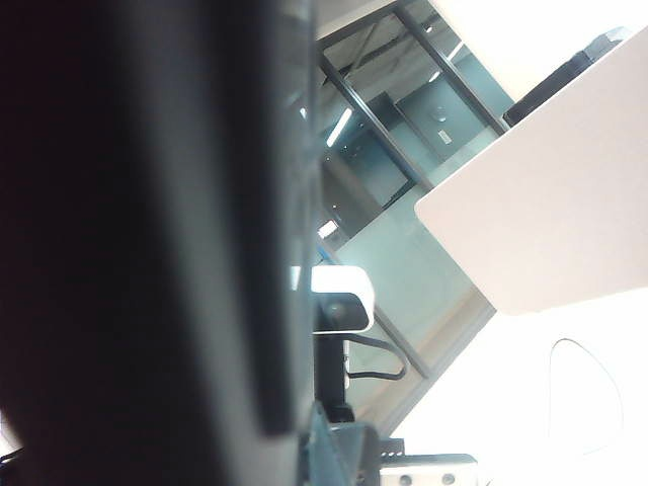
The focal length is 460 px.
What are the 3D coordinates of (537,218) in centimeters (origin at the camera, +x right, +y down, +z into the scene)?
(35.5, -4.0, 79.1)

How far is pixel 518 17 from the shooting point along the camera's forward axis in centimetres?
187.9

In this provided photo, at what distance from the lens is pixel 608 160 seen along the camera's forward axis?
0.637 meters

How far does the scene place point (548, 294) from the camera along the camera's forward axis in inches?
35.26

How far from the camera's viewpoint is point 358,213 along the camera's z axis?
130.49 inches

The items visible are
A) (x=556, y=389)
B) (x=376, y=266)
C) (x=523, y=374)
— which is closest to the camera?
(x=556, y=389)

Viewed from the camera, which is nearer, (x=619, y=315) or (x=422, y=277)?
(x=619, y=315)

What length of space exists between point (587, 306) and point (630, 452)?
0.409m

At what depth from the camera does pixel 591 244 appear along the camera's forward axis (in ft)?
2.453

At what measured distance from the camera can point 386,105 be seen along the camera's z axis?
3.619 meters

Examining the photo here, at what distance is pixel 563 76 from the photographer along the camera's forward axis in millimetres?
966

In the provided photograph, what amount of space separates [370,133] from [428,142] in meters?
0.473

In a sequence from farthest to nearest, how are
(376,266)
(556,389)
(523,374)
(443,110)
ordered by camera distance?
(443,110) → (376,266) → (523,374) → (556,389)

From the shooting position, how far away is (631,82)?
1.808ft

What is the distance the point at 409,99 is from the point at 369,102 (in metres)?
0.340

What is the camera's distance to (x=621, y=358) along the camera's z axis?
651 mm

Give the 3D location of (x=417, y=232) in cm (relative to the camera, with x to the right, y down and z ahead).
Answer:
(63.2, -6.6, 330.8)

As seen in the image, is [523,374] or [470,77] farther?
[470,77]

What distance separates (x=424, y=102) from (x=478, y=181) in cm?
305.4

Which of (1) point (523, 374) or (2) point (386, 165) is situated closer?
(1) point (523, 374)

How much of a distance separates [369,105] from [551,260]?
116.45 inches

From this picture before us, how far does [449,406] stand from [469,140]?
3064mm

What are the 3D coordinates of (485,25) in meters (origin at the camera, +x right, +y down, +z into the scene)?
(0.670, -0.929, 1.993)
